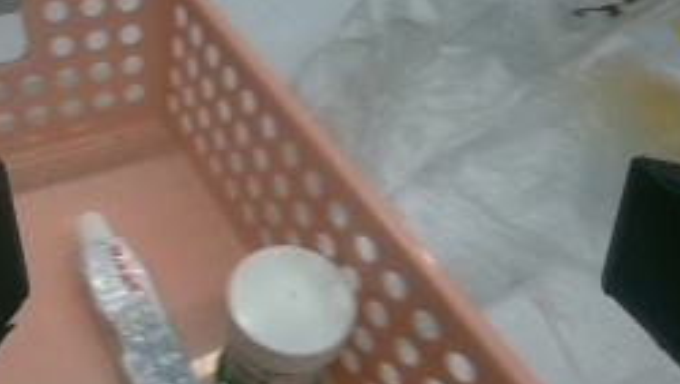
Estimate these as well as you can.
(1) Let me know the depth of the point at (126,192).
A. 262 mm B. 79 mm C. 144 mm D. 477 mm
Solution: A. 262 mm
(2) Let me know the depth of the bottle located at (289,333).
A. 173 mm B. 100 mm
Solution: A. 173 mm
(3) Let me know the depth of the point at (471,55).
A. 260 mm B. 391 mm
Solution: B. 391 mm
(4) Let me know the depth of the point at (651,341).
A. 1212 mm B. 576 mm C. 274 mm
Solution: C. 274 mm
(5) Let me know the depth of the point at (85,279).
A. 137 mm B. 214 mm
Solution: B. 214 mm
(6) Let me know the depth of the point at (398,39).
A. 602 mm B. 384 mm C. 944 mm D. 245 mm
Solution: B. 384 mm
